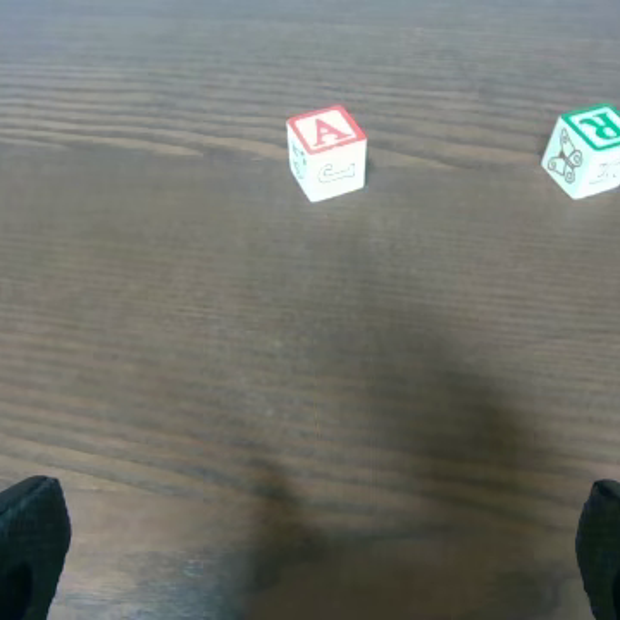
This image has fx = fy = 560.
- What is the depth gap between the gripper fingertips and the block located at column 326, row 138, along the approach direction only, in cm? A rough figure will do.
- Roughly 20 centimeters ahead of the tips.
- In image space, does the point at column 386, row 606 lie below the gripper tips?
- Yes.
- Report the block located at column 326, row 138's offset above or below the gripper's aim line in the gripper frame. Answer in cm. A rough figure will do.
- You'd move 3 centimeters up.
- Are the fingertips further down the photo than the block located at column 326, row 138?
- Yes.
